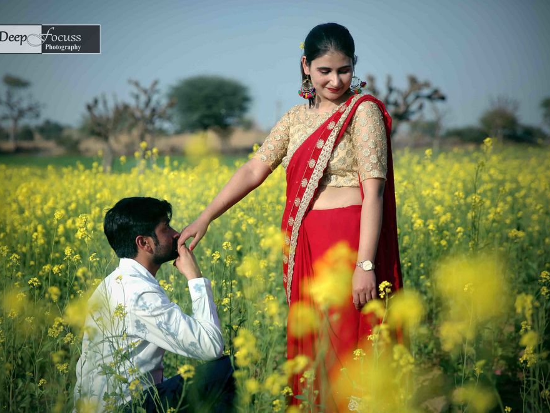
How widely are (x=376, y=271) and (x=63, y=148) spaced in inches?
1237

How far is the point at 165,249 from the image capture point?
75.1 inches

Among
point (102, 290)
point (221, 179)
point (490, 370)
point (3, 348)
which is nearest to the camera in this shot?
point (102, 290)

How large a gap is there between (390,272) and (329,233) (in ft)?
0.84

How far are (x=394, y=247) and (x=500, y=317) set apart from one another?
148cm

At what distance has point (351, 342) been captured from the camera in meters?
1.87

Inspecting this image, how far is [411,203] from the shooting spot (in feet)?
13.7

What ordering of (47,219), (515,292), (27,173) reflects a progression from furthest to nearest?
(27,173) → (47,219) → (515,292)

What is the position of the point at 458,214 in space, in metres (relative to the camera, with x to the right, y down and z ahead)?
(1.31, 0.06, 4.03)

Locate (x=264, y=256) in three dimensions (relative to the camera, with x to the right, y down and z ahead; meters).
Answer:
(-0.07, 0.31, 3.44)

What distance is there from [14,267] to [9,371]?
1.53 feet

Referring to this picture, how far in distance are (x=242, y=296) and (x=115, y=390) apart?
866mm

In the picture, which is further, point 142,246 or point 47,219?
point 47,219

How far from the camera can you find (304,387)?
194 cm

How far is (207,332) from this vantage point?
1.74m

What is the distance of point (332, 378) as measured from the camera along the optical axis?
1899 mm

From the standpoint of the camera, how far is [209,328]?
176 cm

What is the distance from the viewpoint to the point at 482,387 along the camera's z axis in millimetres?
2413

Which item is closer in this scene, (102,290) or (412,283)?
(102,290)

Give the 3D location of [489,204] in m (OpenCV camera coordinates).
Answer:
(1.67, -0.01, 4.38)

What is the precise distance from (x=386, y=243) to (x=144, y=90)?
1860 centimetres

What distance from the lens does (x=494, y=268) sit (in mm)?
2822
